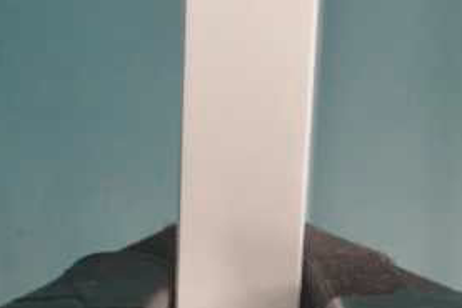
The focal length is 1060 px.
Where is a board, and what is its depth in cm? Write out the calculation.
Position in the image: (252, 37)
Edge pixels: (182, 164), (309, 168)
Span in the image = sqrt((309 - 182)^2 + (168 - 164)^2) = 127 px
True span: about 1.4 cm
Depth = focal length * true span / span in the image = 1060 * 1.4 / 127 = 11.7 cm
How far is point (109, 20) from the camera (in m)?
0.46
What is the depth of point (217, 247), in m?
0.12
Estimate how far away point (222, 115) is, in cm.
12.0
